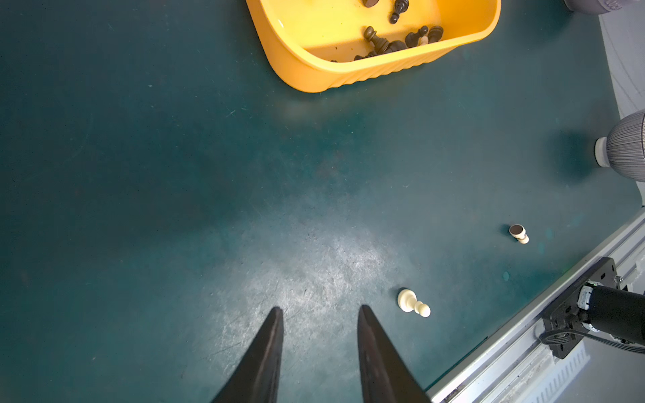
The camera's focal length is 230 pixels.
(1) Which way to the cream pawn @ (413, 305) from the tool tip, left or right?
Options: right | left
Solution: right
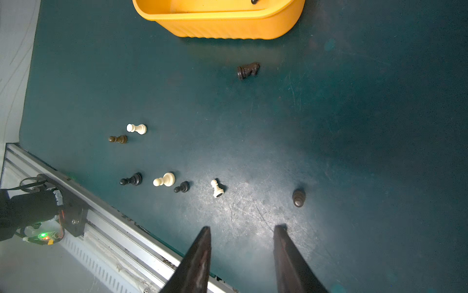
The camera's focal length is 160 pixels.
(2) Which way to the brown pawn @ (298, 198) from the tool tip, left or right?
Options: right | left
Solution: right
